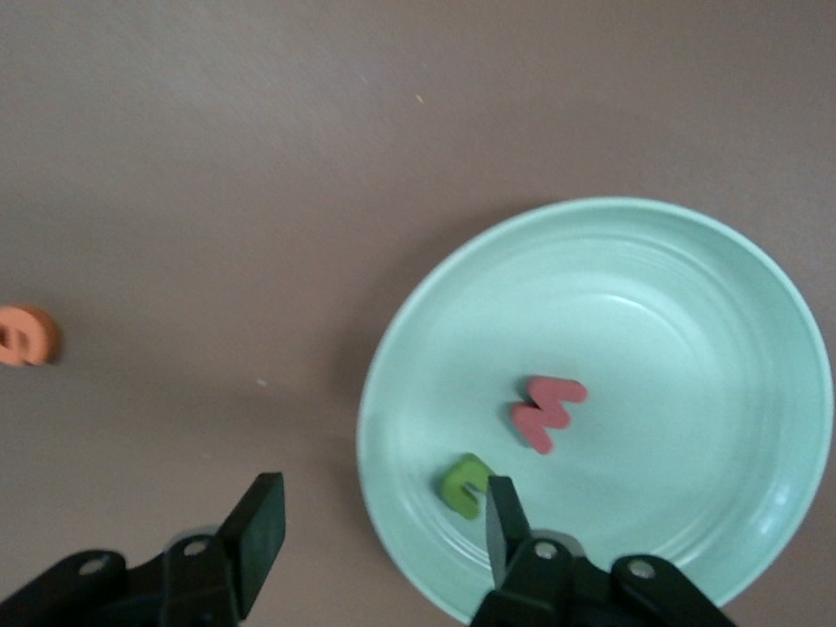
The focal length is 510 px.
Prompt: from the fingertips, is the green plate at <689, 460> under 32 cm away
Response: yes

